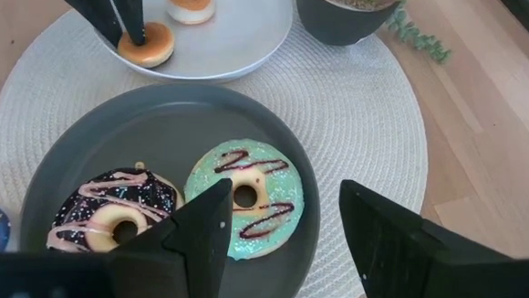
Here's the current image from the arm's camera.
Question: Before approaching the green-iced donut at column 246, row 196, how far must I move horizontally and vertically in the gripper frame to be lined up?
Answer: Left by 0.8 inches; down by 2.0 inches.

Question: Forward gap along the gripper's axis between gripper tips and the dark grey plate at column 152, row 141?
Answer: Roughly 5.0 inches.

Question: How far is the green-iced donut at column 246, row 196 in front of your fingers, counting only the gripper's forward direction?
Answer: Roughly 3.5 inches.

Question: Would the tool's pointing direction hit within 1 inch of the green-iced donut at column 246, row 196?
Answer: No.

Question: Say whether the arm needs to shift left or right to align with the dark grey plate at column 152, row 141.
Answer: Left.

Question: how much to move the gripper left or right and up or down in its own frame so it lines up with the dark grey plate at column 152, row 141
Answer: Left by 3.8 inches; down by 0.8 inches.

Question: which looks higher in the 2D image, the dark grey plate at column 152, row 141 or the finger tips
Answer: The dark grey plate at column 152, row 141.

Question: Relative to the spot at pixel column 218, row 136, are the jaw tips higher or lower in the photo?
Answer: Lower.

